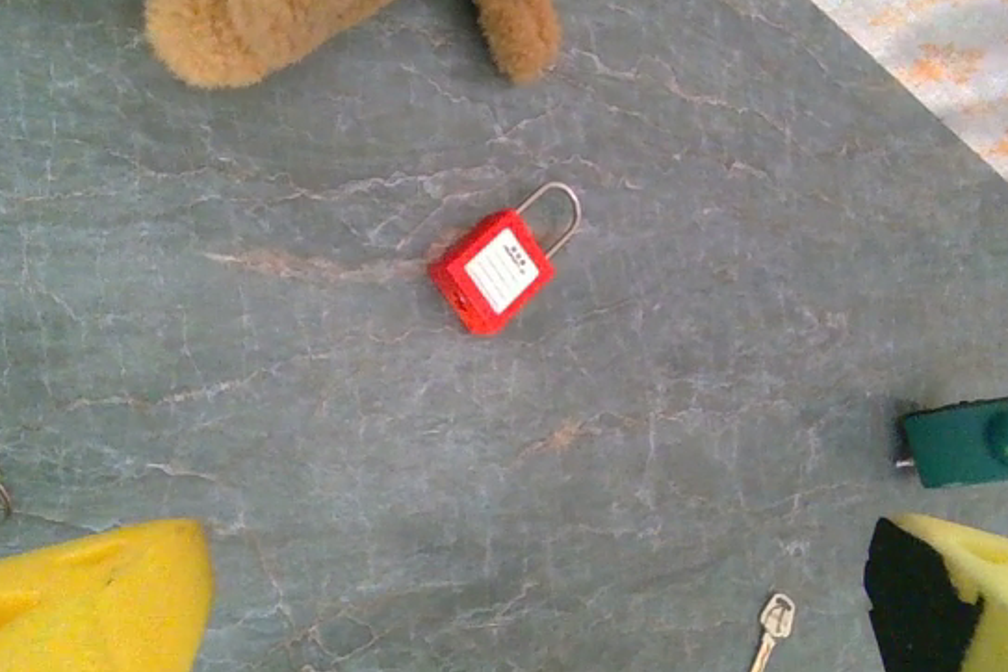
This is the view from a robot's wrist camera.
If the image were rotated 90 degrees counterclockwise, would the thin metal key at (780, 607) be above or below the red padlock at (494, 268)?

Above.

If the robot pushed the thin metal key at (780, 607) sideways toward the red padlock, would it push to the right or left, as seen by the camera?

Left.

